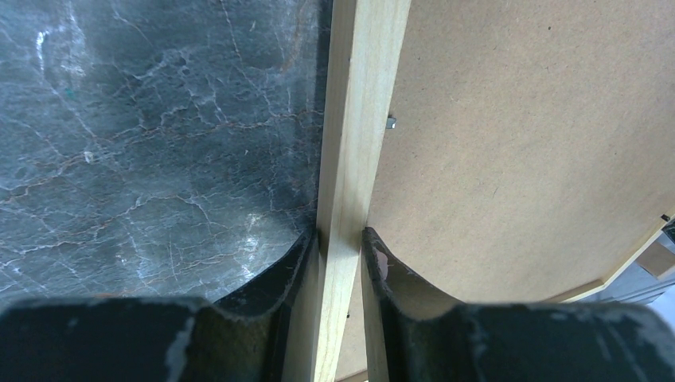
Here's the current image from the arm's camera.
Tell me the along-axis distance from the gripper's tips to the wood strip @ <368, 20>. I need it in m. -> About 0.014 m.
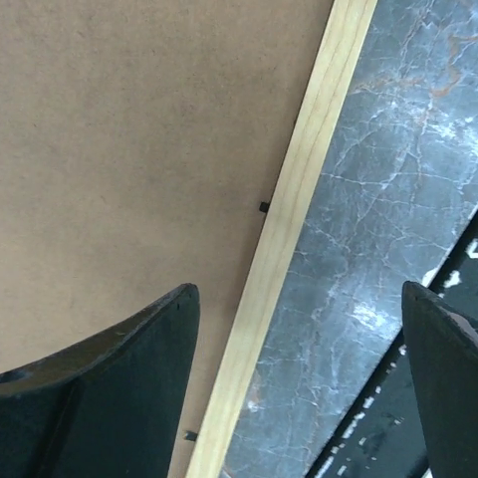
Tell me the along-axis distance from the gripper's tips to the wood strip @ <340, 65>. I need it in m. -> About 0.093 m.
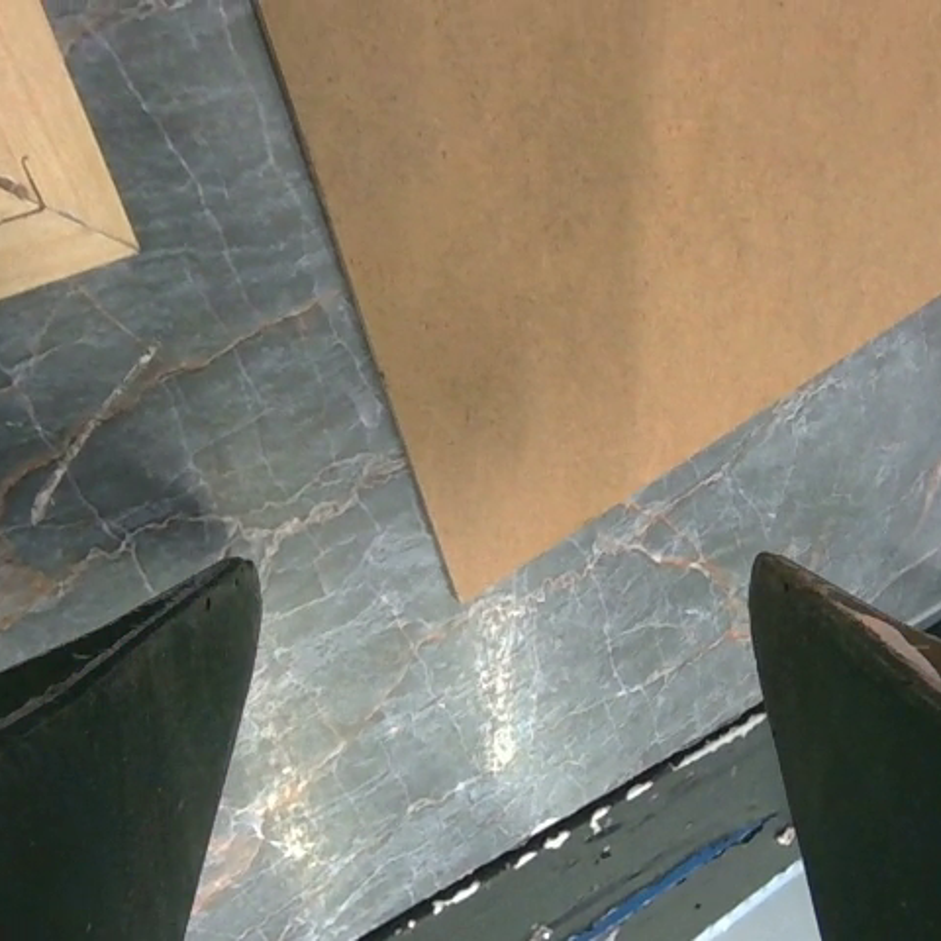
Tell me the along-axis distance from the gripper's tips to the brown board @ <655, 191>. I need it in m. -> About 0.075 m.
